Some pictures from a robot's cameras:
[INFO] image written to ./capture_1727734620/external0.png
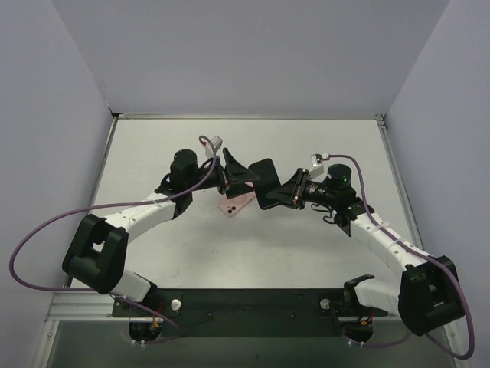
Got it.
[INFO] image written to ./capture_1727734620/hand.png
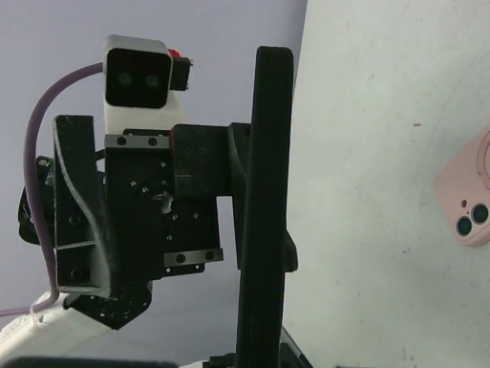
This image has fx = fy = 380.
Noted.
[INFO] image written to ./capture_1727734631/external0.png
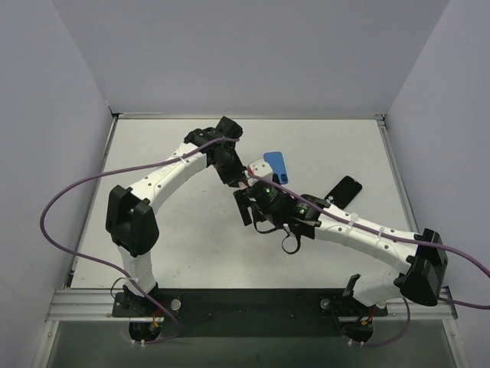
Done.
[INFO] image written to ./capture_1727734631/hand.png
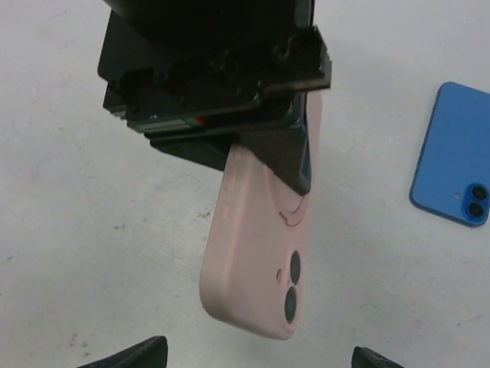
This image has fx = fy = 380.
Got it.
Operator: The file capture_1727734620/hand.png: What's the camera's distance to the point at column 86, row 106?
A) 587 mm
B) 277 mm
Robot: A
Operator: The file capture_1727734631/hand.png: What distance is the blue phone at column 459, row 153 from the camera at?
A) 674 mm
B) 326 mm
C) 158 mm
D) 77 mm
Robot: B
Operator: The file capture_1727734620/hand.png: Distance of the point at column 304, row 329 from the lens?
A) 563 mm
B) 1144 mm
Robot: A
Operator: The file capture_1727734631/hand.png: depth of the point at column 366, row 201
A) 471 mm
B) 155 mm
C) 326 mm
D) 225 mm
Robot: C
